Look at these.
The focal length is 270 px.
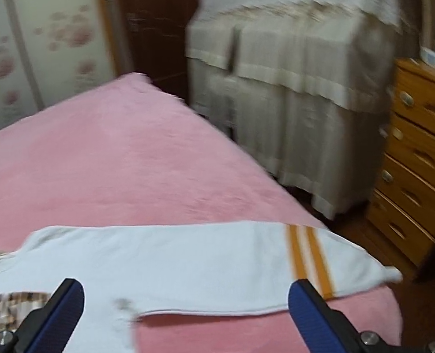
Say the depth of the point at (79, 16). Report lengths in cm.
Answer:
171
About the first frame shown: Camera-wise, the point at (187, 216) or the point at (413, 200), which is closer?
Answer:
point at (187, 216)
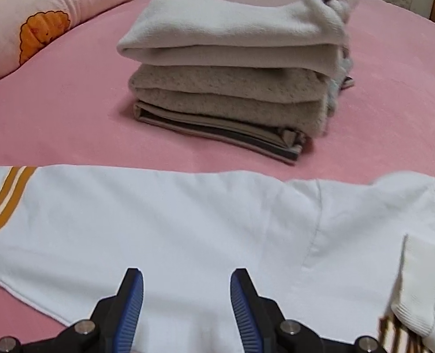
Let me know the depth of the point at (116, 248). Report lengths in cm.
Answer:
21
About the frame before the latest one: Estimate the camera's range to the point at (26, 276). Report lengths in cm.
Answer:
35
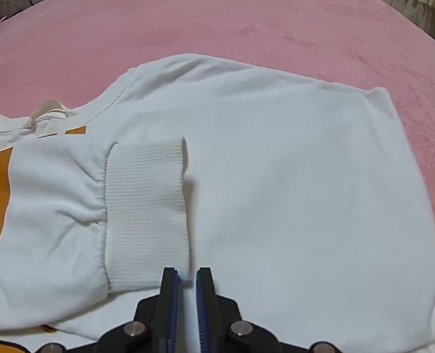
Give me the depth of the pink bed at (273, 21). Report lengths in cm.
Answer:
29
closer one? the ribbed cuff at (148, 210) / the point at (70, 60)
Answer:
ribbed cuff at (148, 210)
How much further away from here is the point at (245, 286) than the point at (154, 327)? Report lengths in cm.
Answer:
4
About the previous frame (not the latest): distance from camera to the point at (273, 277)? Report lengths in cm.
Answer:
19
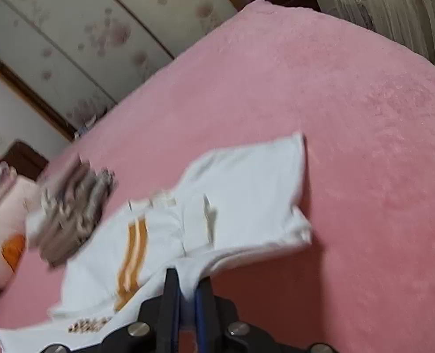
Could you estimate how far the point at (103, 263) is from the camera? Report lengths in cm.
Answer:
47
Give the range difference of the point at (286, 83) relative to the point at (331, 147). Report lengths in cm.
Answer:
17
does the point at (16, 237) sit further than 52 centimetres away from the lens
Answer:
yes
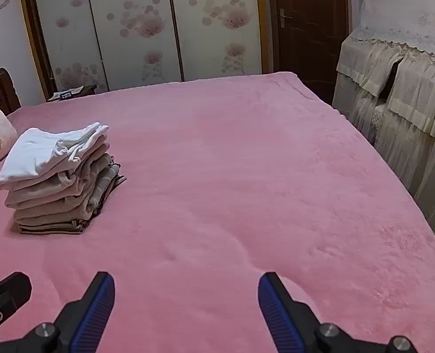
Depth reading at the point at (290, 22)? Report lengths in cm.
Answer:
252
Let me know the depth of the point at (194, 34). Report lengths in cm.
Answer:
206
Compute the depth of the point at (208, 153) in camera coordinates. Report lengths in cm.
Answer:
79
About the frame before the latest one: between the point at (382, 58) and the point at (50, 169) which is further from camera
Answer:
point at (50, 169)
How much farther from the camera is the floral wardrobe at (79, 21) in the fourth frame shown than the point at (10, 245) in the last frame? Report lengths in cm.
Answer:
133
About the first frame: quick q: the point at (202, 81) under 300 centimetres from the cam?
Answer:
yes
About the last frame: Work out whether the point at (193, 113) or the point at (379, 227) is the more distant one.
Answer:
point at (193, 113)
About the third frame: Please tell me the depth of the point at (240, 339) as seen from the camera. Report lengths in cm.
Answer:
7
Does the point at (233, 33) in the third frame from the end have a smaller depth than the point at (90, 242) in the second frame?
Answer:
no
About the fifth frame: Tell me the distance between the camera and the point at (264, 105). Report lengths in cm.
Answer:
111
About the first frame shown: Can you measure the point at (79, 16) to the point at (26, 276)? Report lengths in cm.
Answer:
216
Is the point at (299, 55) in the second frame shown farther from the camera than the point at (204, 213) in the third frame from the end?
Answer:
yes
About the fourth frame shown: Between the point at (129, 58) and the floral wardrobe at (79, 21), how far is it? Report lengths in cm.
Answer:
60
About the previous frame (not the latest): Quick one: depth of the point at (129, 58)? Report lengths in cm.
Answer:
215
